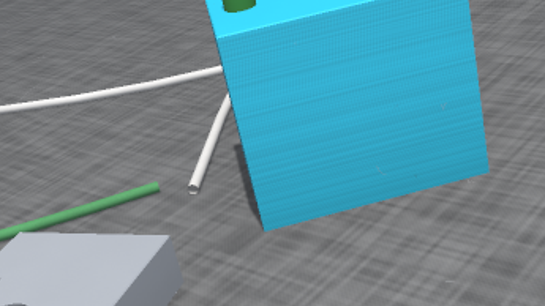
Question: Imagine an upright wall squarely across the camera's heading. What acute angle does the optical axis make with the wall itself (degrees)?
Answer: 64 degrees

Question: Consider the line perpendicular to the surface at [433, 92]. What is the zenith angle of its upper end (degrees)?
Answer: 90 degrees

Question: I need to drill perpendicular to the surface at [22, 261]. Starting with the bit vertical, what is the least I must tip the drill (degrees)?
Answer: 0 degrees

